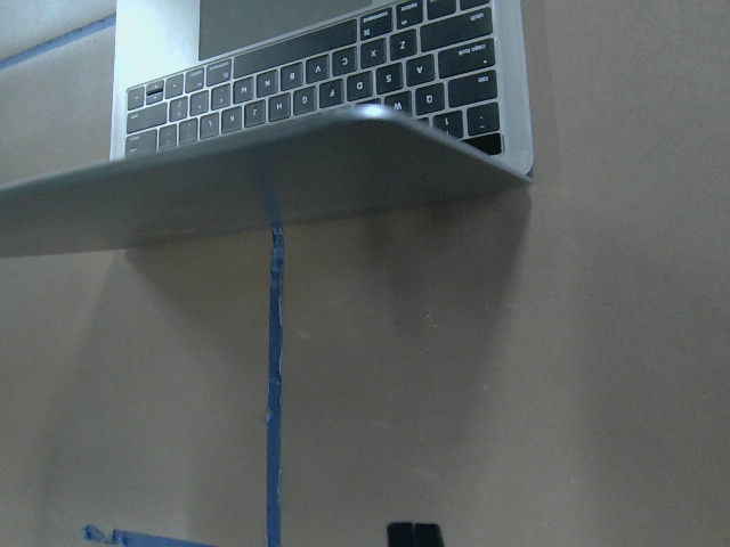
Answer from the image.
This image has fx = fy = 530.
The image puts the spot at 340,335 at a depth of 12.0 inches.
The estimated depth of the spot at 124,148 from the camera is 15.5 inches.
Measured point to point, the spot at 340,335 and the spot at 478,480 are 4.2 inches apart.
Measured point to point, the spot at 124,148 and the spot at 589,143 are 12.7 inches apart.
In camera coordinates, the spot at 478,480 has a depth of 10.3 inches.
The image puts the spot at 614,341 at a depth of 9.7 inches.
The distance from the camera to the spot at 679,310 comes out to 9.3 inches.
